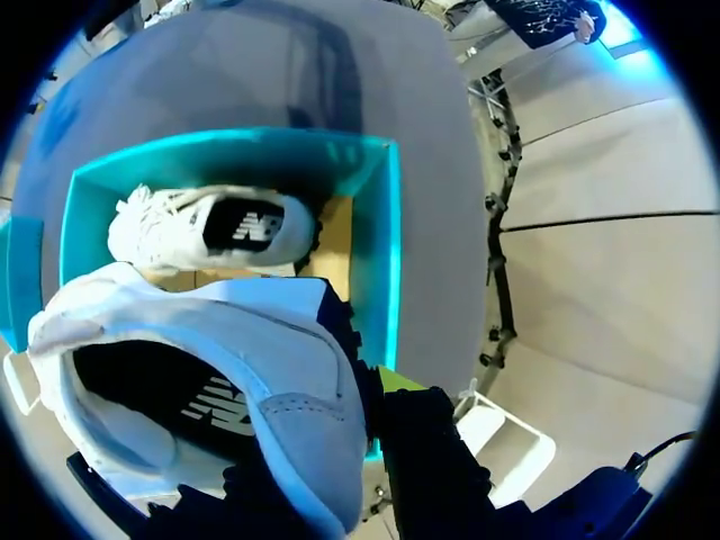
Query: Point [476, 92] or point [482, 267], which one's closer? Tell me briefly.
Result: Point [482, 267].
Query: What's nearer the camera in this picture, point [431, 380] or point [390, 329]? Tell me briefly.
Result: Should be point [390, 329].
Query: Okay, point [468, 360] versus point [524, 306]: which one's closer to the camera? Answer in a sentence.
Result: Point [468, 360] is closest.
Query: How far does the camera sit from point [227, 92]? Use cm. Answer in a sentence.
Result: It's roughly 26 centimeters from the lens.
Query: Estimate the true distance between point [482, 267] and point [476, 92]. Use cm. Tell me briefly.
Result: 180 centimeters or so.
